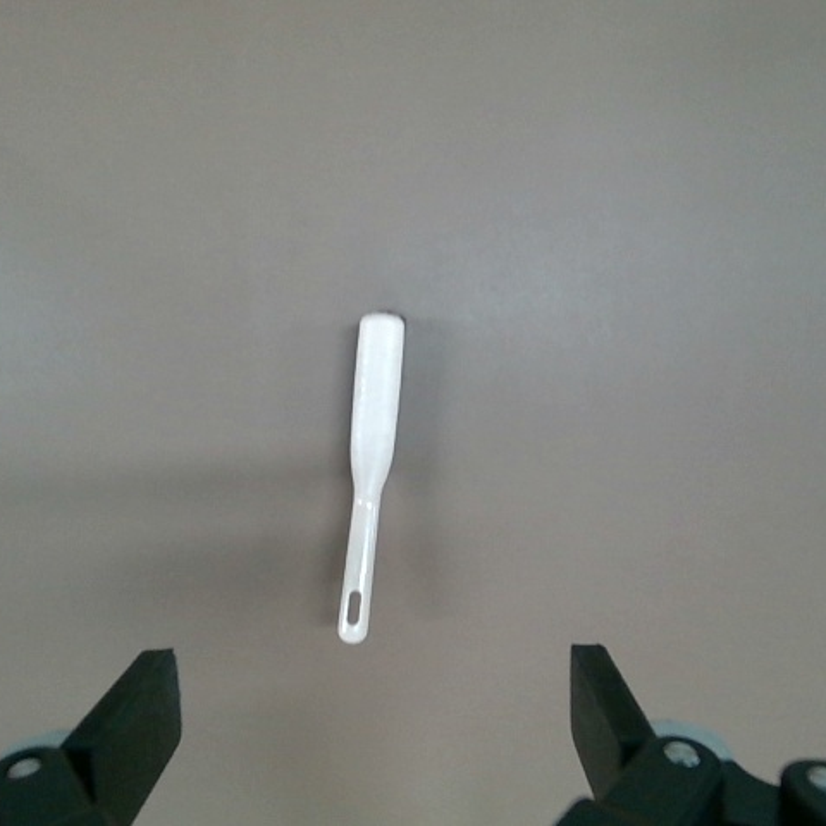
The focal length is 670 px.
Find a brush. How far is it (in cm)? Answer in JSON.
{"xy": [369, 463], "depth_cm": 56.7}
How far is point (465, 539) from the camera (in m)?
0.631
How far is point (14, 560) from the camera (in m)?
0.628
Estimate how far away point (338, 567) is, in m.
0.633
